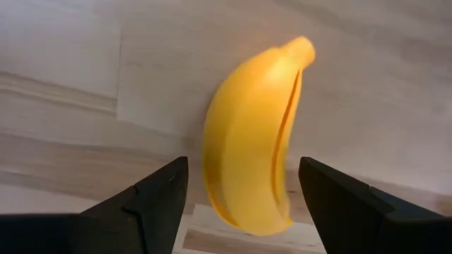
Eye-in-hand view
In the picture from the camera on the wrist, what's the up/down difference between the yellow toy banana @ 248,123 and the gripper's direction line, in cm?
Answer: 2.8 centimetres up relative to the gripper axis.
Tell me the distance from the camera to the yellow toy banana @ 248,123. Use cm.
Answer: Estimated at 8.5 centimetres.
